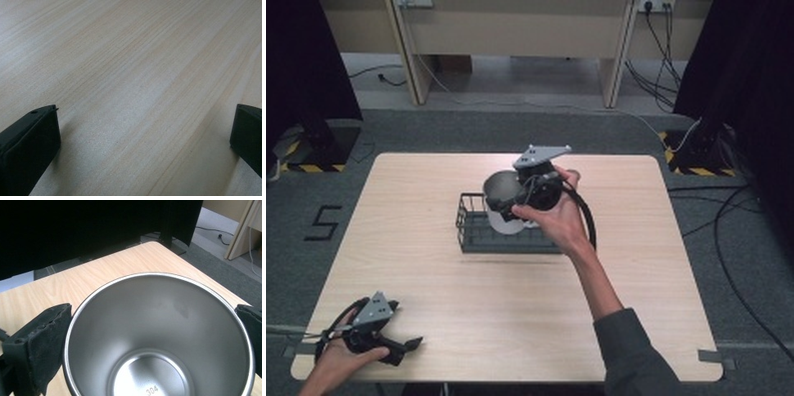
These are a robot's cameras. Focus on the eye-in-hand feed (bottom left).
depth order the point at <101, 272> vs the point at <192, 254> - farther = the point at <192, 254>
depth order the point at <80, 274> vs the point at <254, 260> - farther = the point at <254, 260>
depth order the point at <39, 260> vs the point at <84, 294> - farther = the point at <39, 260>
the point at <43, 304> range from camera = 39.8 centimeters
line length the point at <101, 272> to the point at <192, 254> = 140.0 centimeters
